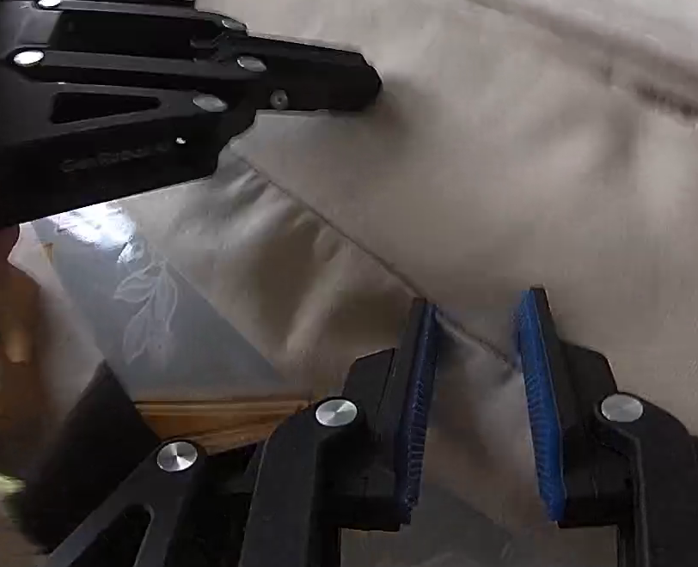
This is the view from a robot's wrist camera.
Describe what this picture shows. Black robot gripper parts, including a pair of jaws with blue pads, are positioned over a piece of beige fabric with a seam.
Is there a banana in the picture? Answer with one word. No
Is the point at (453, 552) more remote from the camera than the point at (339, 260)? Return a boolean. false
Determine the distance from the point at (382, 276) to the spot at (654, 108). 3.7 inches
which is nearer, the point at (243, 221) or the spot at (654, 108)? the spot at (654, 108)
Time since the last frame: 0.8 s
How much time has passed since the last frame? 0.8 s has passed since the last frame.
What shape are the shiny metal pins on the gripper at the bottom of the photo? The shiny metal pins are round.
